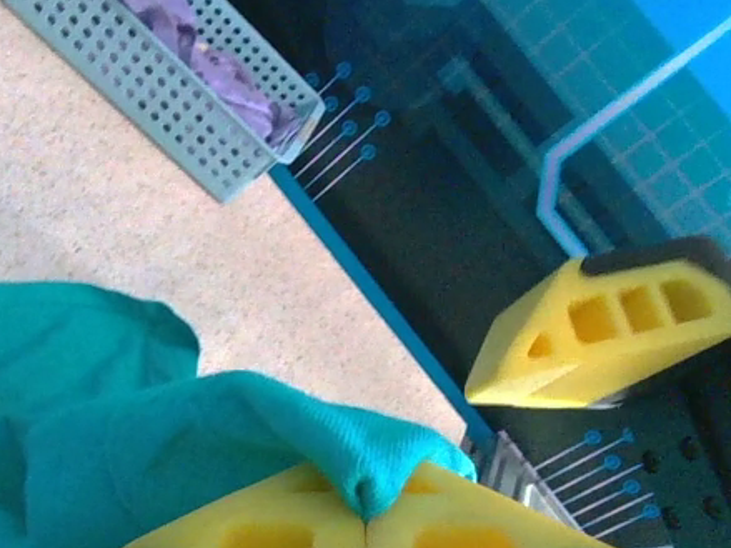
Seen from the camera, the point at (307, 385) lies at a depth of 0.568 m.
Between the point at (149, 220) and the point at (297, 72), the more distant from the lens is the point at (297, 72).
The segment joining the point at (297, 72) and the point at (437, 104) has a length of 0.175 m.
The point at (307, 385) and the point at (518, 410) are 0.323 m apart.
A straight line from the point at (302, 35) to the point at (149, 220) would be 0.337 m long.
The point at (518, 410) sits 0.782 m from the camera.
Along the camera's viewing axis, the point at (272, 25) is 0.761 m out.
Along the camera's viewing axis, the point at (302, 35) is 0.753 m out.
